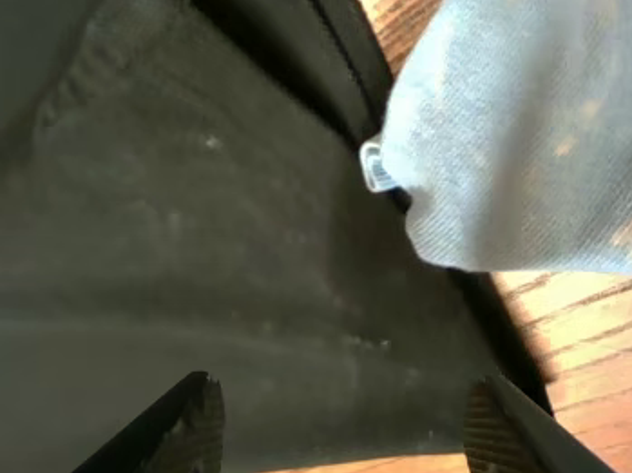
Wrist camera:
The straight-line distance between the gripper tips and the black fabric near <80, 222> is 10 centimeters.
